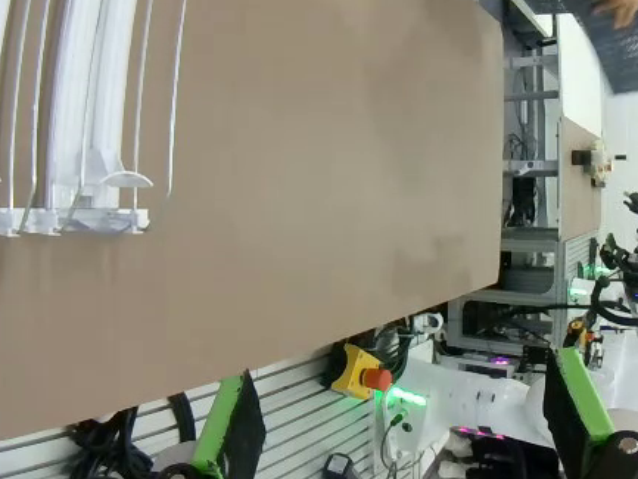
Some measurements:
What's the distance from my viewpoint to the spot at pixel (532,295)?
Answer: About 2713 mm
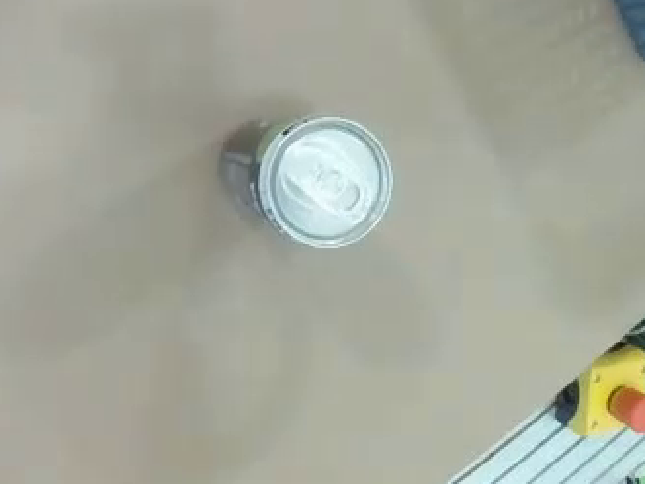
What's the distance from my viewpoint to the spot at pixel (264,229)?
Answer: About 380 mm
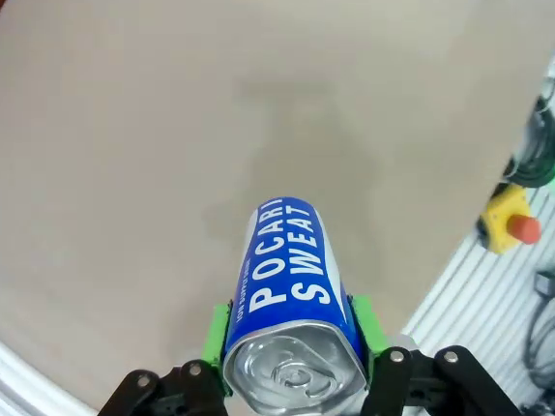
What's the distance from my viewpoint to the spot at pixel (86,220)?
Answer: About 320 mm
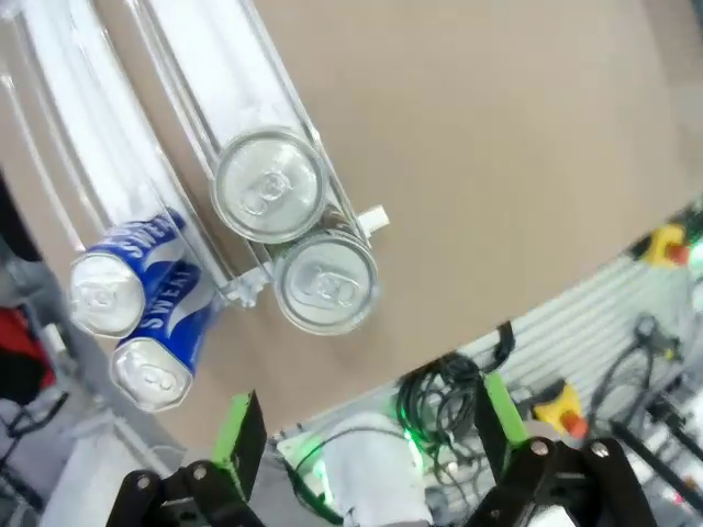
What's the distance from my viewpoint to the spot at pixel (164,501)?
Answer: About 85 mm
